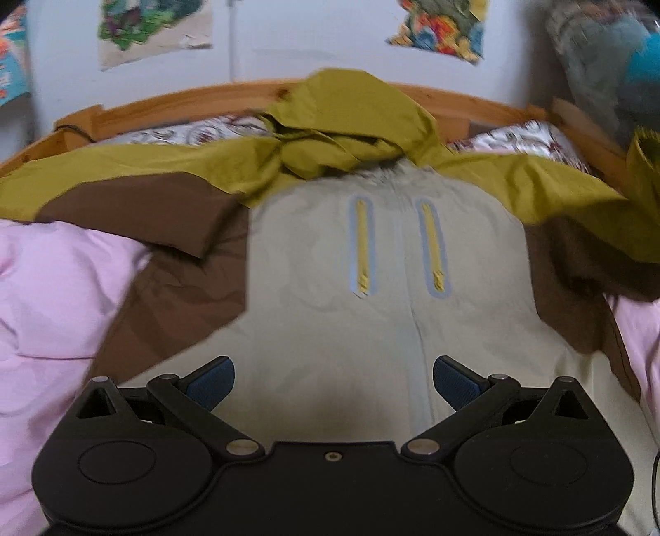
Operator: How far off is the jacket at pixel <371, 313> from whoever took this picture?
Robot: Roughly 31.7 cm from the viewpoint.
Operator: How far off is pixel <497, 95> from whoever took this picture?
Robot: Roughly 58.1 cm from the viewpoint.
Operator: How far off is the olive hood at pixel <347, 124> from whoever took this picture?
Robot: Roughly 43.9 cm from the viewpoint.
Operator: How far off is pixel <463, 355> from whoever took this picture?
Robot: Roughly 27.6 cm from the viewpoint.
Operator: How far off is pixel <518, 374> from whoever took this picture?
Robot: Roughly 25.2 cm from the viewpoint.
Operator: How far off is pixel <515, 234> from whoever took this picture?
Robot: Roughly 39.1 cm from the viewpoint.
